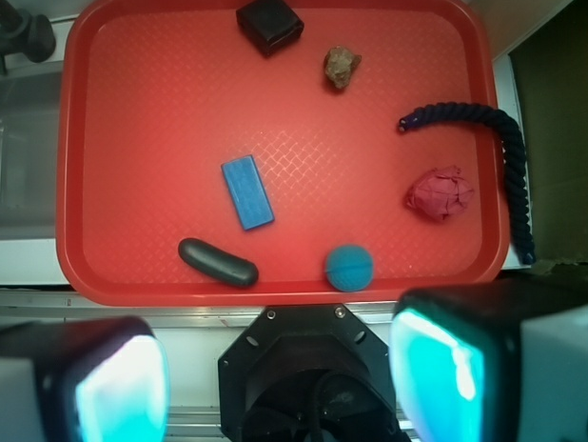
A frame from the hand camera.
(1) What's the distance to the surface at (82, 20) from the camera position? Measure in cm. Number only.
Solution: 26.9
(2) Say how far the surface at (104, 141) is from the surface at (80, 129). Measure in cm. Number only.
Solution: 2.5
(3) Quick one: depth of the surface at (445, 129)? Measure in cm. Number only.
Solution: 29.5
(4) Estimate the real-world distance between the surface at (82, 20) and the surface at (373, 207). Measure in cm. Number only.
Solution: 32.5
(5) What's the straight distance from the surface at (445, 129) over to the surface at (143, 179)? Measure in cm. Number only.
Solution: 28.4
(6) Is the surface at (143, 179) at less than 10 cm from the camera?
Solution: no
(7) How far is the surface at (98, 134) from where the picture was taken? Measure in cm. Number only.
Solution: 27.7
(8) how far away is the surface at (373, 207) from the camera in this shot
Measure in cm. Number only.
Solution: 28.7
